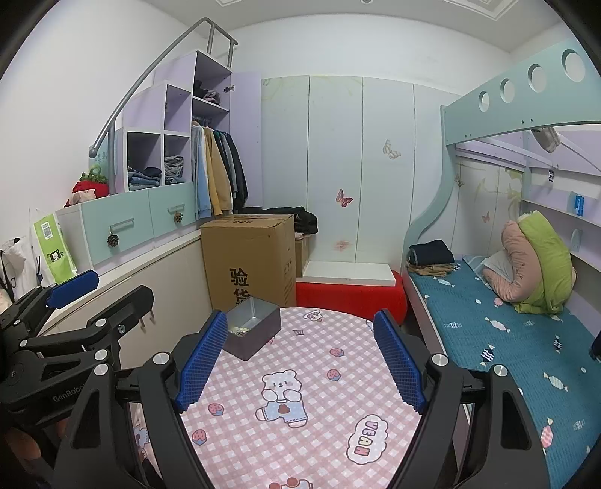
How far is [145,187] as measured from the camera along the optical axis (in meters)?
0.878

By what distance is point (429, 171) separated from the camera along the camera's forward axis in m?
1.469

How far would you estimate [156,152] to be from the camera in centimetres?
92.6

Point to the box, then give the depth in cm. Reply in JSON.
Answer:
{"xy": [254, 333], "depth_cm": 45.4}

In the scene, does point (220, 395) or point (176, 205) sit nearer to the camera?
point (220, 395)

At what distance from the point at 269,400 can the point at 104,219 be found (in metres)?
0.859

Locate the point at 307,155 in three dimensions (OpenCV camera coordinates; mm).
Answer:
(40, -705, 1607)

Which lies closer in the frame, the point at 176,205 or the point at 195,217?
the point at 176,205

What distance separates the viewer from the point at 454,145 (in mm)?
1310

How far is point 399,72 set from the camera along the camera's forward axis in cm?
125.9

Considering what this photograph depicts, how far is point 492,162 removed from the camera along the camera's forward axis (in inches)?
50.63

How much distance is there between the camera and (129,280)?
0.708m

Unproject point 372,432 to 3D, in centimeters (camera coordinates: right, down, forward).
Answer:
(11.2, 28.5, 27.2)

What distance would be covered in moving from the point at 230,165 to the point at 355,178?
884mm

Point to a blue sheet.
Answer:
(507, 339)

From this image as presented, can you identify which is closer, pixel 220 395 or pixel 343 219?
pixel 220 395

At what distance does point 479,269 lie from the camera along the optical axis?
135.9 cm

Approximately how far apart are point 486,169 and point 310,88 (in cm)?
151.8

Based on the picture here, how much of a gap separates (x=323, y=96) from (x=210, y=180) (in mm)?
1027
